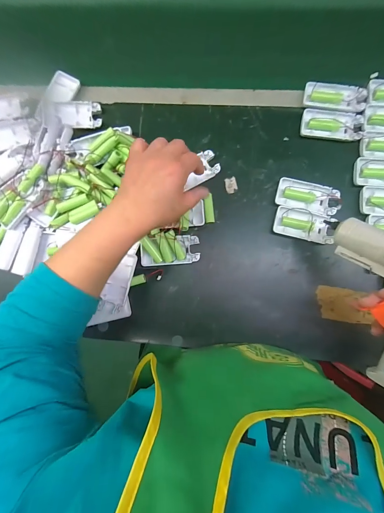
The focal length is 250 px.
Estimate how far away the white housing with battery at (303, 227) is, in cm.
39.0
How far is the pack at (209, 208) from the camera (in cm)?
41.2
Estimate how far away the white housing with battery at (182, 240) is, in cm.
40.2
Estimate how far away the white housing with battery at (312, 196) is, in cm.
40.1
